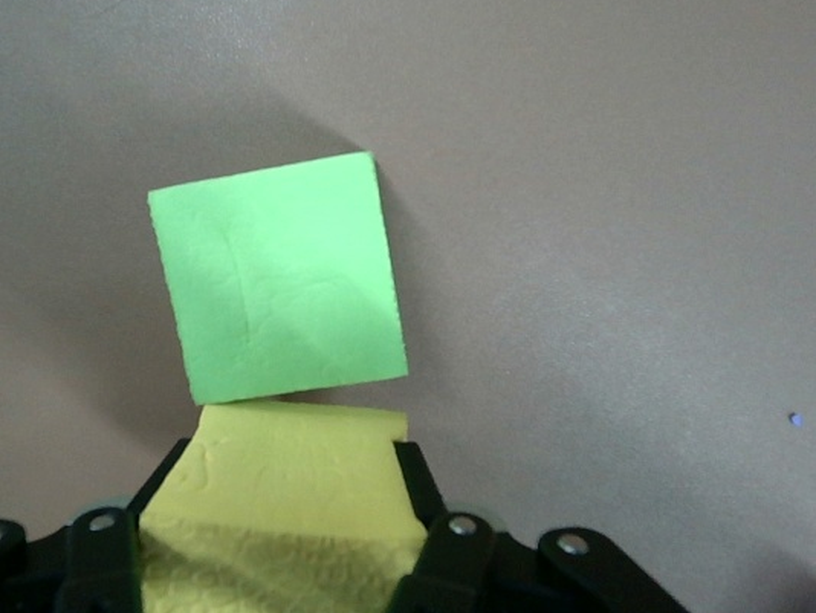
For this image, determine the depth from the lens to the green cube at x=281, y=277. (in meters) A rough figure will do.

0.16 m

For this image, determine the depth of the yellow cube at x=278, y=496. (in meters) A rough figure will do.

0.13 m

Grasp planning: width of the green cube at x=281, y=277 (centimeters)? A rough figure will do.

6 cm

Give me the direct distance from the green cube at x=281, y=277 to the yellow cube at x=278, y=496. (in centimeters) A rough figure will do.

5 cm

